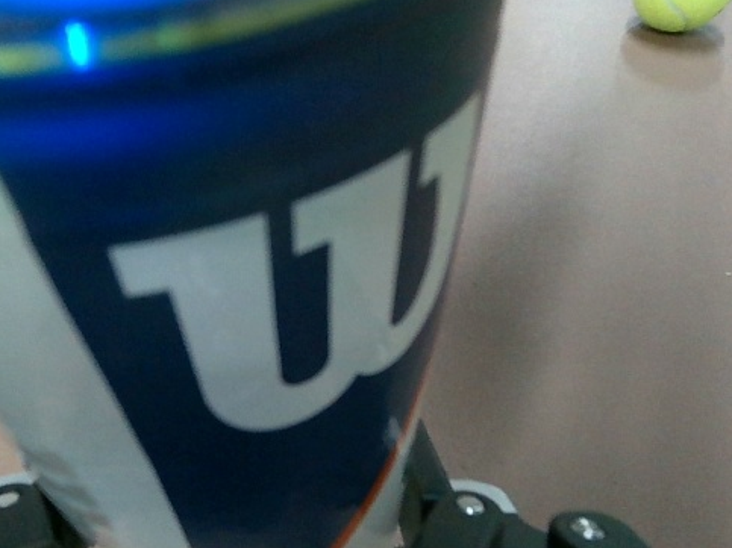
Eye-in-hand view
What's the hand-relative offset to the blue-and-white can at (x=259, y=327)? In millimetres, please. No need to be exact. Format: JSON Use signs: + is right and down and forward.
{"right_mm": 7, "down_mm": -61, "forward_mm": -93}
